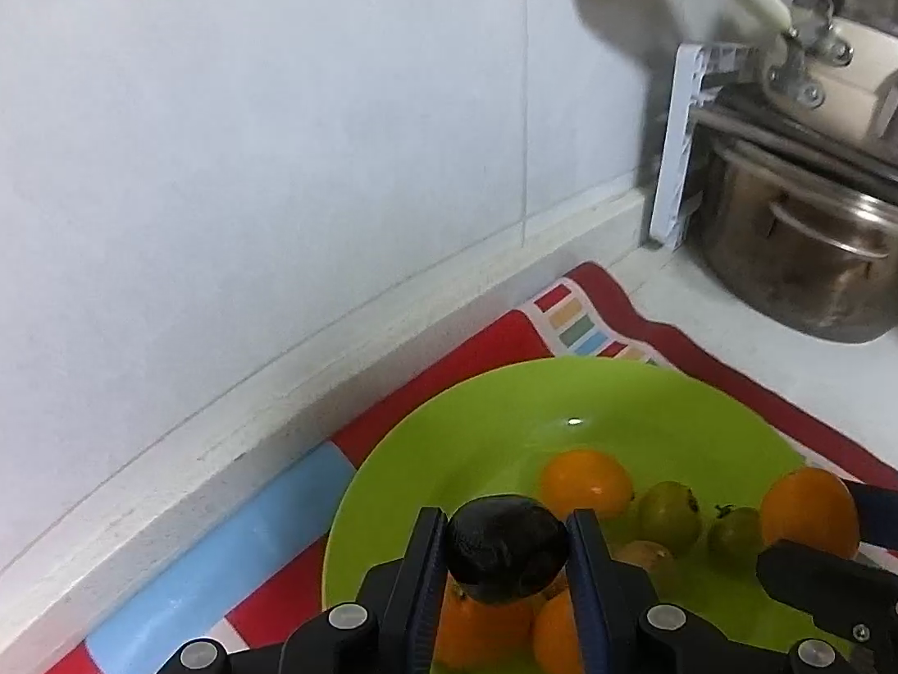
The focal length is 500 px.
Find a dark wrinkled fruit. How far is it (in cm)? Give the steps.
Pixel: (504, 550)
Opposite edges: (507, 495), (507, 602)
Apparent size = 602 − 495 = 107 px
True size ≈ 2.4 cm
Depth = focal length × true size ÷ apparent size = 500 × 2.4 ÷ 107 = 11.2 cm
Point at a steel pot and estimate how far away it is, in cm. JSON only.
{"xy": [823, 258], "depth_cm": 26.4}
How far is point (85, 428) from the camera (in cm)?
13.8
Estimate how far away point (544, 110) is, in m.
0.245
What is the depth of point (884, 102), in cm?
19.6
